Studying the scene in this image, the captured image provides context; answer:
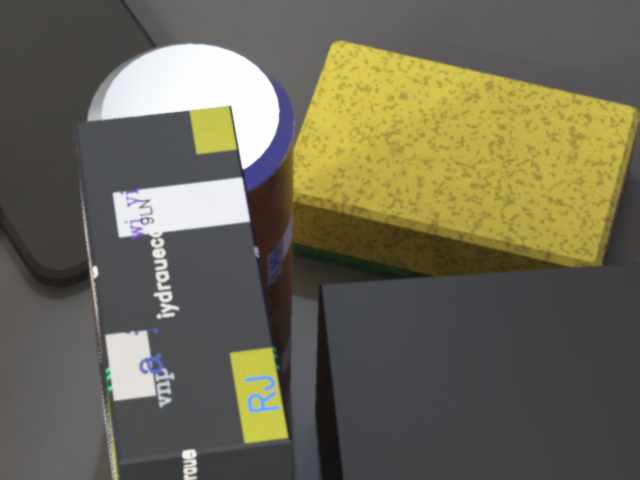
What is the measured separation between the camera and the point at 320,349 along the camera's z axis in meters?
0.70

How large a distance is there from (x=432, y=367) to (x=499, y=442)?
2.9 cm

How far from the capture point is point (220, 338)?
1.790ft

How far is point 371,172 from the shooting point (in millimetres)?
757

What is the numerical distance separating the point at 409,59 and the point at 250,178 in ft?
0.54

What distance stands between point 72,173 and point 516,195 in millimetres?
140

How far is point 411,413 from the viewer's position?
663 millimetres

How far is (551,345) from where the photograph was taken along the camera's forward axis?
0.68m

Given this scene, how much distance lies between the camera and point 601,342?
0.68 m

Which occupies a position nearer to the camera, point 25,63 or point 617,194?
point 617,194

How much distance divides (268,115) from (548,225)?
138 mm

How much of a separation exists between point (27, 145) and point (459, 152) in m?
0.14

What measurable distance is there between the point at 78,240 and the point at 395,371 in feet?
0.46

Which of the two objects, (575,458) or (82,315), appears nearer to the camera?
(575,458)

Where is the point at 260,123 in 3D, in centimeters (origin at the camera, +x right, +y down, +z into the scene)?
(-1.5, -3.0, 63.7)

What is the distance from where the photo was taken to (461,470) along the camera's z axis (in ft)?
2.14

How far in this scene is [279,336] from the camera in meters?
0.70

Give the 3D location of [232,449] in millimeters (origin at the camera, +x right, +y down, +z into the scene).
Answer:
(-19, 44, 530)

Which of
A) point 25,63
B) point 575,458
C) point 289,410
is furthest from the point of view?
point 25,63

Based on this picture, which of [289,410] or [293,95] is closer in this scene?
[289,410]

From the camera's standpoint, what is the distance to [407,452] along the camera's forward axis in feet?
2.15

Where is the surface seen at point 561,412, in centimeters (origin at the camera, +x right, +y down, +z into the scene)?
(6.4, 4.6, 66.4)

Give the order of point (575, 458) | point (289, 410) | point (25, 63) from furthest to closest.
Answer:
1. point (25, 63)
2. point (289, 410)
3. point (575, 458)
